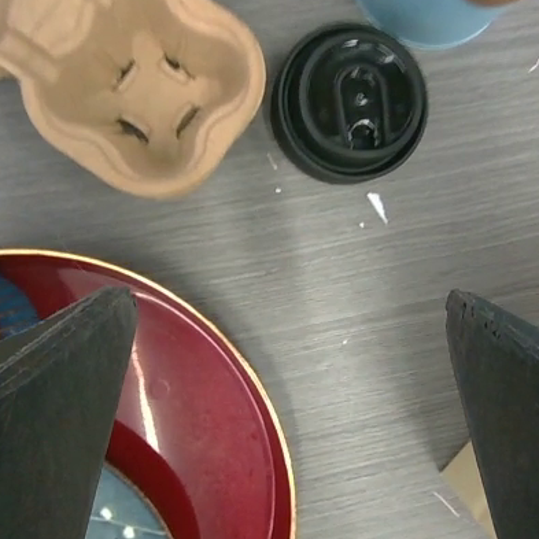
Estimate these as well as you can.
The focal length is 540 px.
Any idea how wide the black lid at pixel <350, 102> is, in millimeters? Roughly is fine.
84 millimeters
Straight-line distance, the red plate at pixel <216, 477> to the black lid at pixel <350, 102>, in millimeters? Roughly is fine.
233 millimeters
